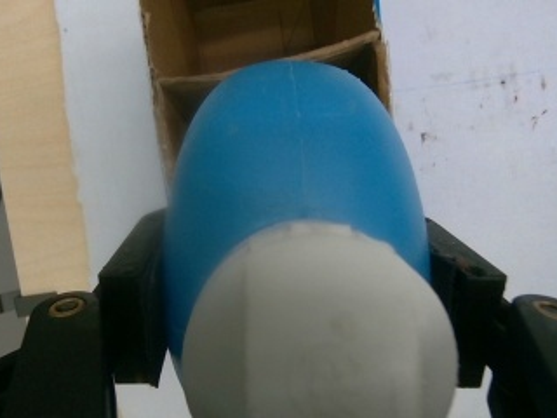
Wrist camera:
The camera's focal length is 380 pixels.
the pale white cap at (321, 324) distance from viewpoint: 1.9 inches
measured depth of the point at (373, 82): 6.6 inches
the pale white cap at (321, 324) / the point at (93, 101) distance: 13.4 inches
farther from camera (the point at (20, 397) vs the point at (93, 101)): the point at (93, 101)
